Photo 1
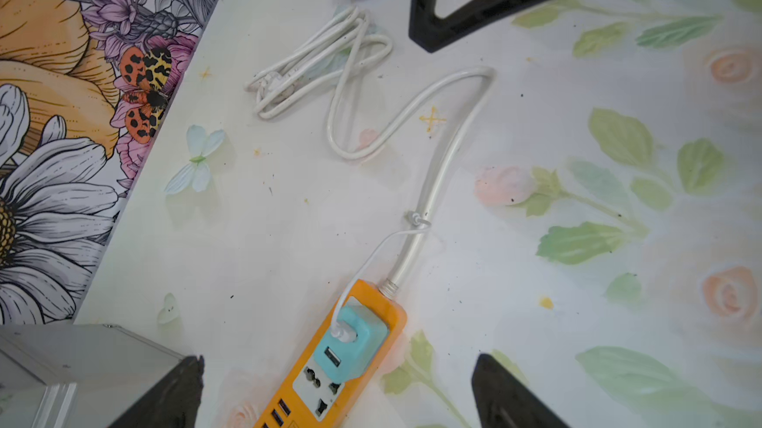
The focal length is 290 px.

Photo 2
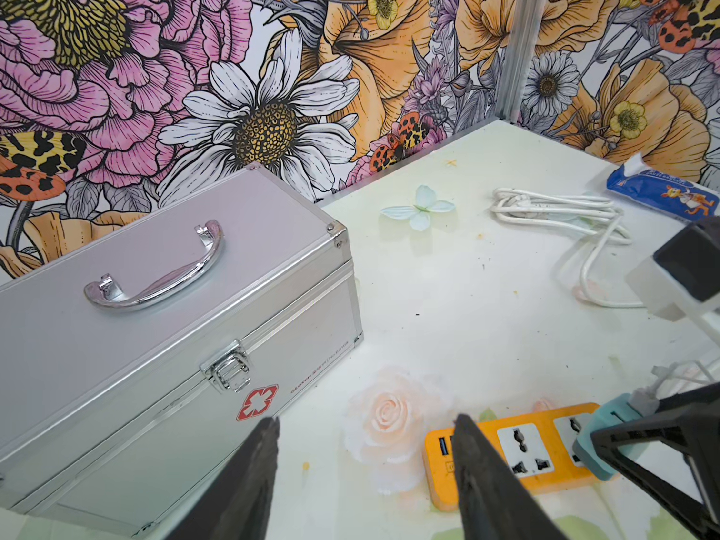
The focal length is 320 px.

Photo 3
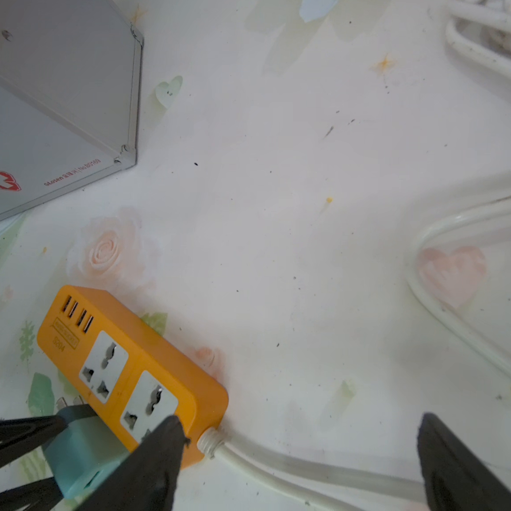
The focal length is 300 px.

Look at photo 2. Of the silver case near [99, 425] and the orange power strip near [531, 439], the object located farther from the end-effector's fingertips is the orange power strip.
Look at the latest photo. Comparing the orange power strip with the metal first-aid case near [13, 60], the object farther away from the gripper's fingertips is the metal first-aid case.
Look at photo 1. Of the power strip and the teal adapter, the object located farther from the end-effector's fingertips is the power strip.
